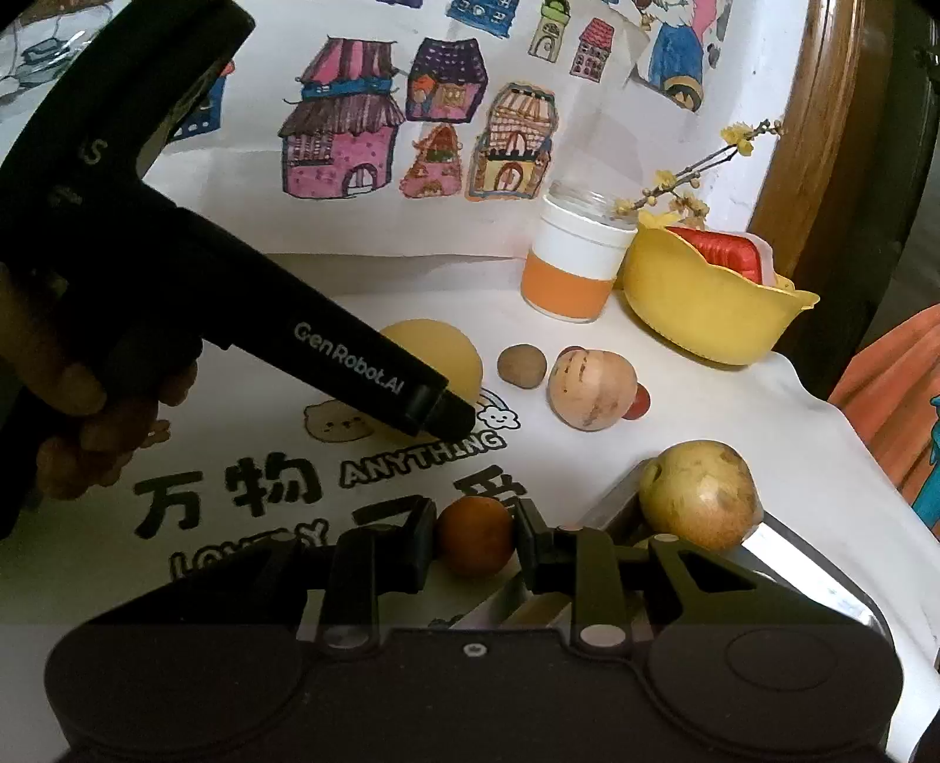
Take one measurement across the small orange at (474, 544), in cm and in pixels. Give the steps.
True span ≈ 2.5 cm
Endpoints: (472, 496), (476, 577)
Span in pixels = √((476 - 472)² + (577 - 496)²) = 81 px
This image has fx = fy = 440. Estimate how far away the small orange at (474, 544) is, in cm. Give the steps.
Depth = focal length · true span / span in pixels = 440 · 2.5 / 81 = 13.6 cm
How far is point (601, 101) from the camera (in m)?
0.311
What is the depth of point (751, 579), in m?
0.066
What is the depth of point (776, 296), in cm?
28.4
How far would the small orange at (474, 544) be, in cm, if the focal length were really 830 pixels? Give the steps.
Depth = focal length · true span / span in pixels = 830 · 2.5 / 81 = 25.6 cm
